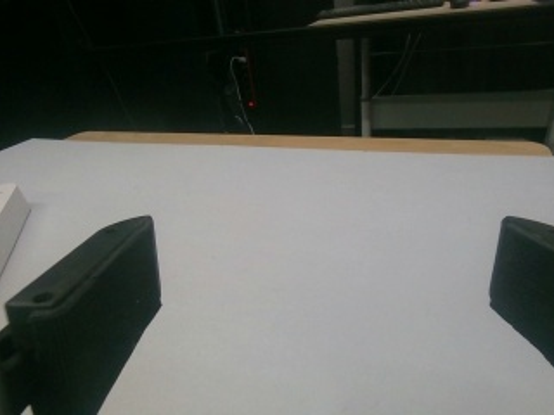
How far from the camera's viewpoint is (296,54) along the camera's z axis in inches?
81.86

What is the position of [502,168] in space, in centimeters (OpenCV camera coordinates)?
(22.7, -3.9, 37.3)

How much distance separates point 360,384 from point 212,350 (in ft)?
0.282

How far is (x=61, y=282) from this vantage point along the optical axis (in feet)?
0.213

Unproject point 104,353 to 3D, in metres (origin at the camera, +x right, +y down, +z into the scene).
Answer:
(-0.032, 0.028, 0.071)

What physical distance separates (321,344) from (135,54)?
5.113 feet

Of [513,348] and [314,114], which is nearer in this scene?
[513,348]

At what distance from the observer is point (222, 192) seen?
0.401 m

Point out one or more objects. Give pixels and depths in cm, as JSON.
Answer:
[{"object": "white table", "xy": [331, 215], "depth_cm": 33.4}]

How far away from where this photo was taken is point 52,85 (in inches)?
51.47

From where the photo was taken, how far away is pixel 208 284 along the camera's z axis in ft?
0.891

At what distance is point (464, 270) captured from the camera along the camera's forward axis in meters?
0.251

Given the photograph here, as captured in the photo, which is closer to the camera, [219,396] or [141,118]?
[219,396]

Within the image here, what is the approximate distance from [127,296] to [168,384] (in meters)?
0.146

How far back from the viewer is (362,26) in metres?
1.115

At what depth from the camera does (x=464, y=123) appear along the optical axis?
1.694 m

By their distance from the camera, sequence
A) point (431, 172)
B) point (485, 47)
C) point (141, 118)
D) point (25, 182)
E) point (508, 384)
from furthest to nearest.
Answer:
point (485, 47), point (141, 118), point (25, 182), point (431, 172), point (508, 384)

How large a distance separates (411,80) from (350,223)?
7.080 feet
